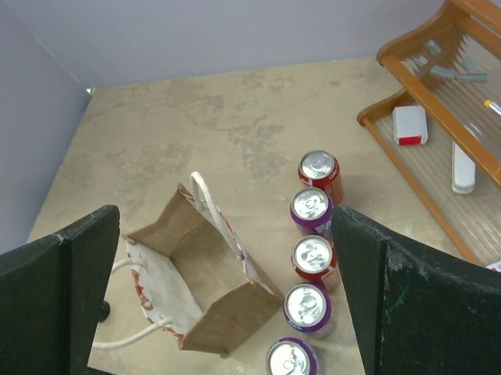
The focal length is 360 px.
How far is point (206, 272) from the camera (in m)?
0.655
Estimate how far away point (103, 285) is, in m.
0.131
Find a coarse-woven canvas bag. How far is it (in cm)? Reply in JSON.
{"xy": [205, 292], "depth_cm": 63.9}
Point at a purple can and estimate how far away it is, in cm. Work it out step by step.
Pixel: (292, 364)
Edge pixels: (266, 361), (319, 361)
Size in pixels = 319 - 266 = 53 px
Real size ≈ 6.6 cm
Depth = focal length · real size / size in pixels = 360 · 6.6 / 53 = 44.8 cm
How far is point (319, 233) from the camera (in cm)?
54.6
